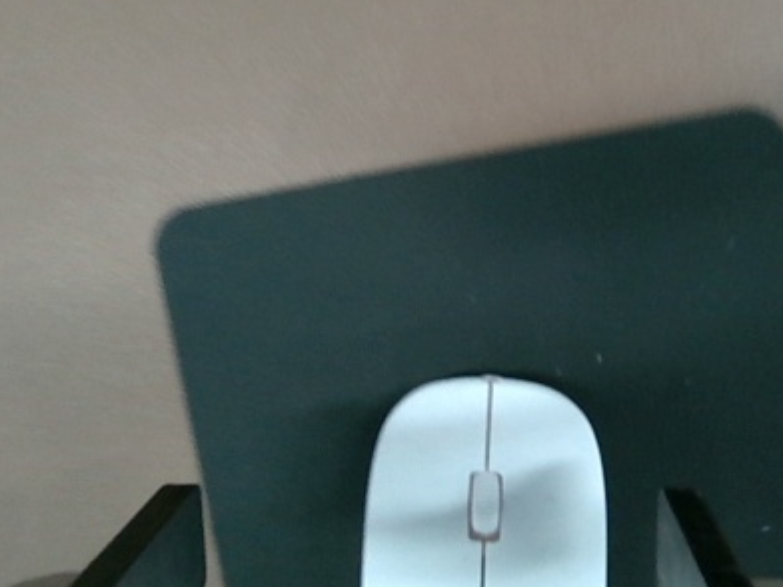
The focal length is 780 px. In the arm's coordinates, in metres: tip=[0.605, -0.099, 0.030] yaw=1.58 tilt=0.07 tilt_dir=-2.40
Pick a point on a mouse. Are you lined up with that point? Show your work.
Mouse: at (486, 550)
Spot straight below the gripper: (437, 508)
Gap right in the image ~ 0.011 m
Gap up in the image ~ -0.009 m
Image right, in the arm's axes = (cos(yaw), sin(yaw)) = (cos(1.58), sin(1.58)) = (-0.009, 1.000)
Image up, in the arm's axes = (-sin(yaw), cos(yaw)) = (-1.000, -0.009)
Move = gap right * image right + gap up * image up = 0.011 * (-0.009, 1.000) + (-0.009) * (-1.000, -0.009) = (0.009, 0.011) m
New position = tip + move = (0.605, -0.099) + (0.009, 0.011) = (0.614, -0.088) m
Length of the move = sqrt(0.009**2 + 0.011**2) = 0.014 m
Lined up (within 0.02 m)? 0.014 < 0.02, so yes
